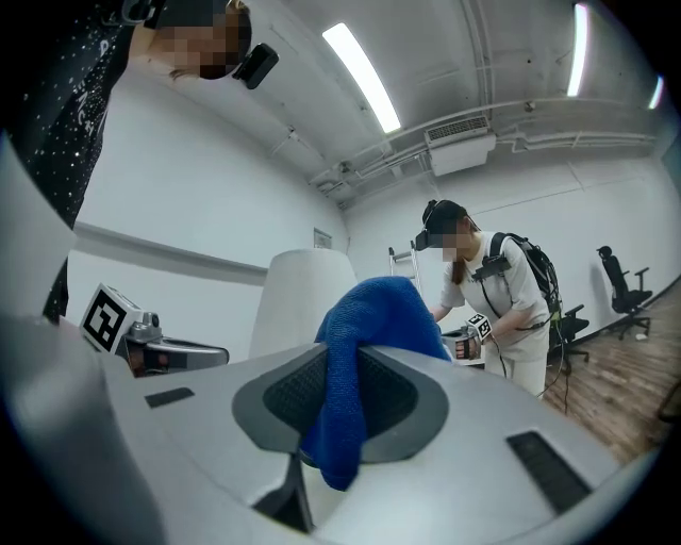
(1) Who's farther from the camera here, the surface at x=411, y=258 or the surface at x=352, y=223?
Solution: The surface at x=352, y=223 is the farther one.
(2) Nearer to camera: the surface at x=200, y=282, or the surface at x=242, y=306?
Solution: It's the surface at x=200, y=282.
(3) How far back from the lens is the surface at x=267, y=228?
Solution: Roughly 1.67 meters from the viewpoint.
